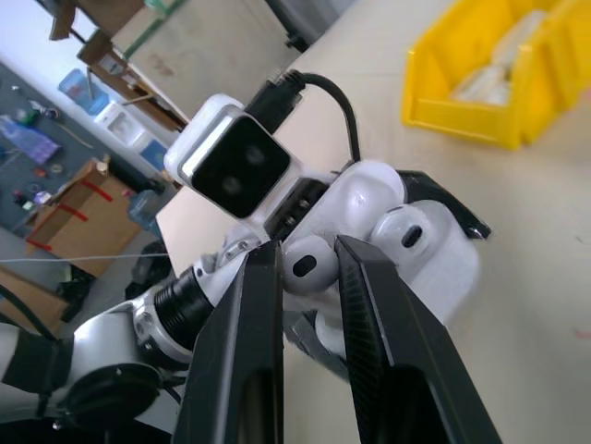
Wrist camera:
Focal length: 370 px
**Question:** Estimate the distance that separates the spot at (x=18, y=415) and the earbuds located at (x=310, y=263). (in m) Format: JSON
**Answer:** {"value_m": 0.285}

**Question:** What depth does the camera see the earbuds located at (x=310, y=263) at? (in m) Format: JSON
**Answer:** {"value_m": 0.099}

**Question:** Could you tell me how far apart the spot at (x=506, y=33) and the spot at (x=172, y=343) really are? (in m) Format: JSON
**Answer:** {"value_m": 0.414}

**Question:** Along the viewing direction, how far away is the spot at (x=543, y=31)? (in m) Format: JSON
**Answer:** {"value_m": 0.243}

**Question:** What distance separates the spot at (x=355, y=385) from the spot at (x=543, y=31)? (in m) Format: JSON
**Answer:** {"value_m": 0.280}

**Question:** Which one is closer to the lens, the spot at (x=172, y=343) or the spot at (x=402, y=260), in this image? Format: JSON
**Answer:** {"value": "spot at (x=402, y=260)"}

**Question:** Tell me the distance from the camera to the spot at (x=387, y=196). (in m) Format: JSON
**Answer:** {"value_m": 0.127}

